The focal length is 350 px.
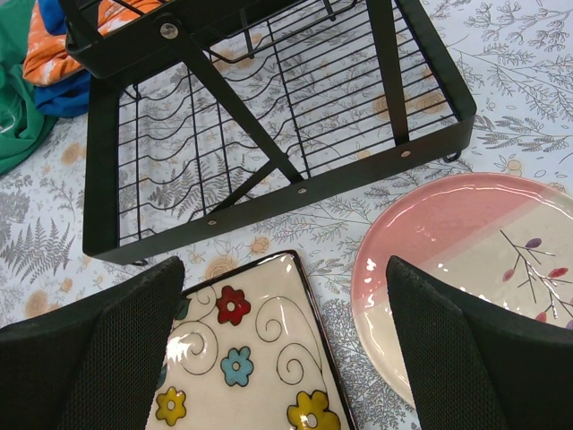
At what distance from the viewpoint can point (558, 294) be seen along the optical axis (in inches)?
10.46

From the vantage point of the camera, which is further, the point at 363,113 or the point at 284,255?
the point at 363,113

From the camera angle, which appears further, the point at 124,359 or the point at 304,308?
the point at 304,308

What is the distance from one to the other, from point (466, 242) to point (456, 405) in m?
0.245

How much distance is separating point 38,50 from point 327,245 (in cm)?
57.3

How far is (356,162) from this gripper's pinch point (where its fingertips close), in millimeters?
174

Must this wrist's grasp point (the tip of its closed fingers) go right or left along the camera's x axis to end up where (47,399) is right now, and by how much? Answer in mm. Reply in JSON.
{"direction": "left", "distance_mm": 44}

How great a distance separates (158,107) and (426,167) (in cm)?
38.1

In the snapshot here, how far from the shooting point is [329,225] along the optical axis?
0.360 meters

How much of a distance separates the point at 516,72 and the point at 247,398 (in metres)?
0.406

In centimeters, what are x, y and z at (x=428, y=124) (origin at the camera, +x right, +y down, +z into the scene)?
(13.4, -8.9, 33.1)

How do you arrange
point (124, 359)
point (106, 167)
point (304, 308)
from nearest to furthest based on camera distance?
point (124, 359), point (304, 308), point (106, 167)

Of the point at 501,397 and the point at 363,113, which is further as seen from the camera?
the point at 363,113

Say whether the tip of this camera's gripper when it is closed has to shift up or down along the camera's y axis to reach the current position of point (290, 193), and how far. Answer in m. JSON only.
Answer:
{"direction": "up", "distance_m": 0.042}

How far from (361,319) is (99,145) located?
0.386 metres

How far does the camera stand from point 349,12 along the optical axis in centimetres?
43.8

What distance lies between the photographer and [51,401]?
67 mm

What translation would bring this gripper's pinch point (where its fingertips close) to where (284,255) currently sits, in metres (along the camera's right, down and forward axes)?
(-0.001, 0.017, 0.202)

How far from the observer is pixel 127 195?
1.586 ft

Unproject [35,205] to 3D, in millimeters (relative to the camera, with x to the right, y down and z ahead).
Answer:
(-397, -21, 549)

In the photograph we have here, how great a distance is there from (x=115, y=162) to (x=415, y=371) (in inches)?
18.22

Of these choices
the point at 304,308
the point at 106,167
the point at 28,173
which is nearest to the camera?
the point at 304,308

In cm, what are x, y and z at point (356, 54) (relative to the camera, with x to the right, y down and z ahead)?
(8.4, -19.7, 41.8)

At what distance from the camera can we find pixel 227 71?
0.481m

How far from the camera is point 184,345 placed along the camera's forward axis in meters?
0.362

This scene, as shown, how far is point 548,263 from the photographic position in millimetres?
274

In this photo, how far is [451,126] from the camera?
10.92 inches
